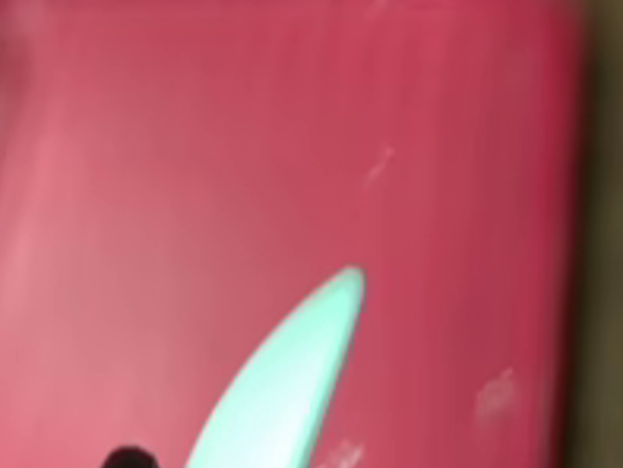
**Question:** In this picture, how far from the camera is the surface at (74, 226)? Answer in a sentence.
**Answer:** The depth of the surface at (74, 226) is 17.2 inches.

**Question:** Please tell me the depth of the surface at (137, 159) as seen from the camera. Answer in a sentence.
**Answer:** The camera sees the surface at (137, 159) at a depth of 17.3 inches.

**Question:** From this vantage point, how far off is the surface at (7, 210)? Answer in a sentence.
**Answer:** The range from the camera to the surface at (7, 210) is 17.7 inches.

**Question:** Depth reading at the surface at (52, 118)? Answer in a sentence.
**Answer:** The surface at (52, 118) lies at roughly 18.0 inches from the camera.

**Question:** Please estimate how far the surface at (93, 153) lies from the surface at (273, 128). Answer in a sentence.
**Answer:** The estimated distance from the surface at (273, 128) to the surface at (93, 153) is 3.3 inches.

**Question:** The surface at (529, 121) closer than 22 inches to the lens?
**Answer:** Yes

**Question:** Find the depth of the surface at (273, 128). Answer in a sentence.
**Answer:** As far as I can tell, the surface at (273, 128) is 16.8 inches from the camera.

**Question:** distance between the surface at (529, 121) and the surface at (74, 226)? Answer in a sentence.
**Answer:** The vector from the surface at (529, 121) to the surface at (74, 226) has a length of 7.6 inches.

